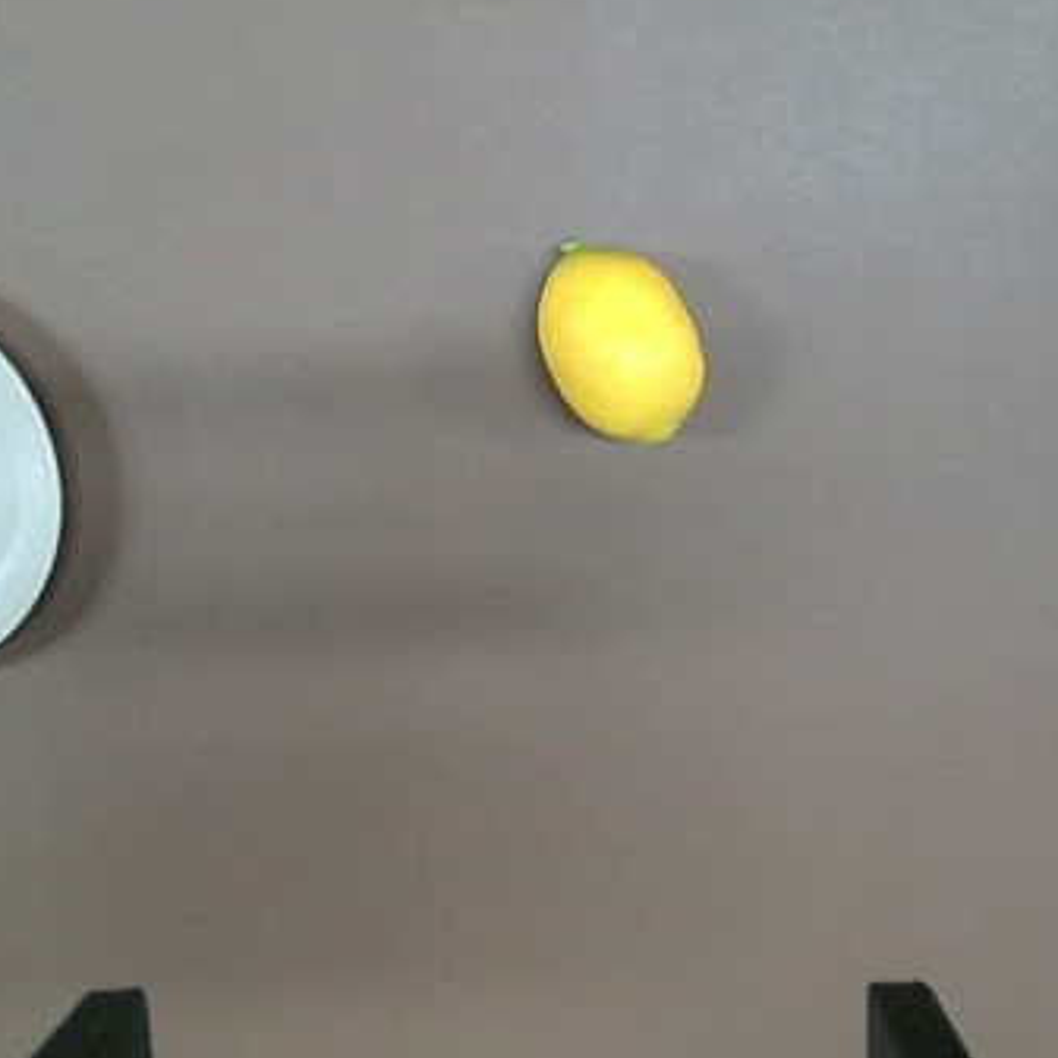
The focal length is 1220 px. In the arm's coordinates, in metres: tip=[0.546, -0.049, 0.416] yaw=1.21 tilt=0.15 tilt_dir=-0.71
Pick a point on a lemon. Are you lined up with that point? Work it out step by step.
Lemon: pixel (618, 332)
Going straight down, the gripper lands at: (607, 459)
Error right in the picture ≈ 0.007 m
Error up in the picture ≈ 0.063 m
Picture right, in the arm's axes = (cos(yaw), sin(yaw)) = (cos(1.21), sin(1.21)) = (0.353, 0.936)
Picture up, in the arm's axes = (-sin(yaw), cos(yaw)) = (-0.936, 0.353)
Move = error right · picture right + error up · picture up = 0.007 · (0.353, 0.936) + 0.063 · (-0.936, 0.353) = (-0.056, 0.029) m
Goal = tip + move = (0.546, -0.049) + (-0.056, 0.029) = (0.490, -0.020) m
Distance to move = √((-0.056)² + 0.029²) = 0.063 m
Lined up (within 0.02 m)? 0.063 ≥ 0.02, so no
